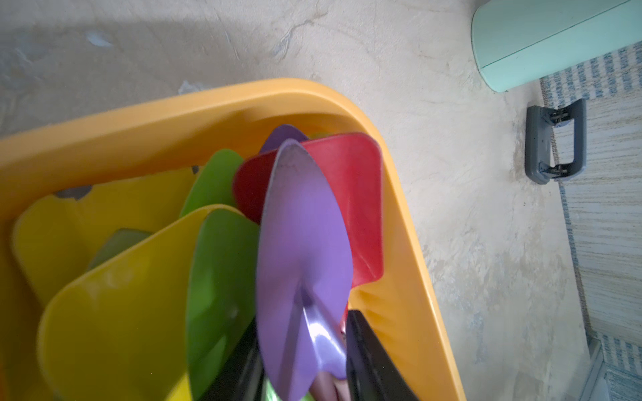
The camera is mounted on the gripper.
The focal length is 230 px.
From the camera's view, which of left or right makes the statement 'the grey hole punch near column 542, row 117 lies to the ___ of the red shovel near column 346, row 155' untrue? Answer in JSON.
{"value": "left"}

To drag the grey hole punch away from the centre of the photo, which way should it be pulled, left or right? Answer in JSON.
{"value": "right"}

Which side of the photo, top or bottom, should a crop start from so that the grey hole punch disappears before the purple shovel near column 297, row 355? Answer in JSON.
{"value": "top"}

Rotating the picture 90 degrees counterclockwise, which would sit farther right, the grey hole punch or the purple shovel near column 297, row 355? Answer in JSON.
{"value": "the purple shovel"}

